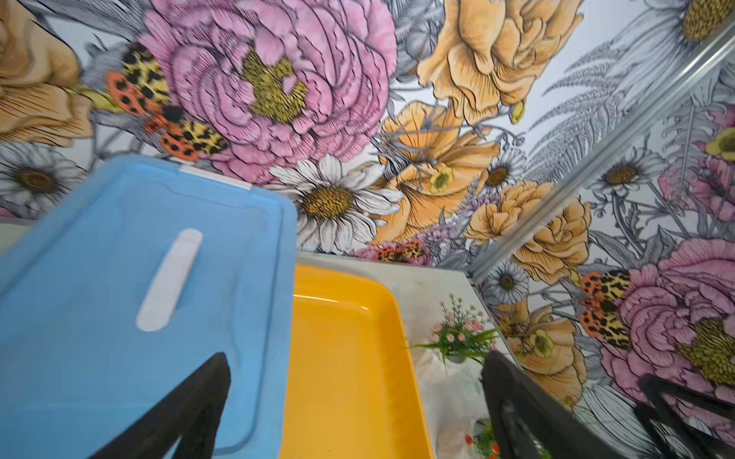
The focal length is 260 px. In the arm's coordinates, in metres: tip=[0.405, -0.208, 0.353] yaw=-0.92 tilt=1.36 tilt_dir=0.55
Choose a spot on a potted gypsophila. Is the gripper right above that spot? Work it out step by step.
Potted gypsophila: at (463, 340)
Where the gripper would land: below the image
Offset right in the image ~ 0.300 m
Offset up in the image ~ 0.175 m
Image right, in the arm's axes = (cos(yaw), sin(yaw)) = (cos(-0.92), sin(-0.92)) = (0.606, -0.796)
Image up, in the arm's axes = (-sin(yaw), cos(yaw)) = (0.796, 0.606)
Move = offset right * image right + offset up * image up = 0.300 * (0.606, -0.796) + 0.175 * (0.796, 0.606) = (0.321, -0.133) m
Target = tip + move = (0.405, -0.208) + (0.321, -0.133) = (0.726, -0.341) m
Distance to move = sqrt(0.321**2 + (-0.133)**2) = 0.347 m
Lined up (within 0.02 m)? 0.347 >= 0.02, so no
